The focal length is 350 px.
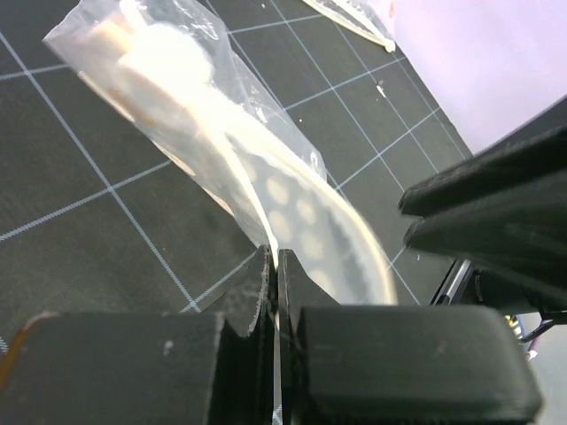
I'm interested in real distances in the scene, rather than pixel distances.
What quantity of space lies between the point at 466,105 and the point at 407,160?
0.795ft

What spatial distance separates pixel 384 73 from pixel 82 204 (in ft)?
1.592

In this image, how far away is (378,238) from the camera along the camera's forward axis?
1.338ft

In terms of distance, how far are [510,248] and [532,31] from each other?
58.0 centimetres

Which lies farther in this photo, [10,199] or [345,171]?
[345,171]

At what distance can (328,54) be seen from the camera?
1.595 feet

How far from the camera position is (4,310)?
20.7cm

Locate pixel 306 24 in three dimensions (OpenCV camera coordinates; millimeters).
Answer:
(32, -267, 486)

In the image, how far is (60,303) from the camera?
0.730 feet

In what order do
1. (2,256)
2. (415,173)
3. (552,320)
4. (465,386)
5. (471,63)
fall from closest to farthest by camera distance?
(465,386) → (2,256) → (552,320) → (415,173) → (471,63)

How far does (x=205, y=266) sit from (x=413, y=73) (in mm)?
525

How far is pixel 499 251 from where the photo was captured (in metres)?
0.139

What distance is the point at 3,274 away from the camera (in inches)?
8.34

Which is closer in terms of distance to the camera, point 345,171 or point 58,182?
point 58,182

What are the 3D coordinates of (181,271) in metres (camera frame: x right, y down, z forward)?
(-0.081, 0.045, 0.272)

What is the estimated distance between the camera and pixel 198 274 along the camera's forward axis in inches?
10.94

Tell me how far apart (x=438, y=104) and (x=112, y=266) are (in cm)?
59.7

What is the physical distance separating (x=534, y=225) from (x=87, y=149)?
0.286 meters

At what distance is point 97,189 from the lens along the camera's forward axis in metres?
0.259

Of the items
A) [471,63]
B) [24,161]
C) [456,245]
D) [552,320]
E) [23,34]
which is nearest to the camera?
[456,245]

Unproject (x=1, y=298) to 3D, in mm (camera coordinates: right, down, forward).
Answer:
(-171, 51, 207)

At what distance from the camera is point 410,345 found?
0.032m

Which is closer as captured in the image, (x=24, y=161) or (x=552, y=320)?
(x=24, y=161)
